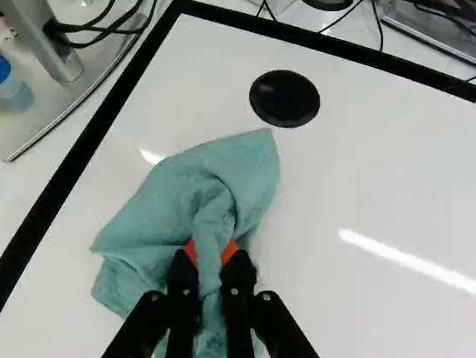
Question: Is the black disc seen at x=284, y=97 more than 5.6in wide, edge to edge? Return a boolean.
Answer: false

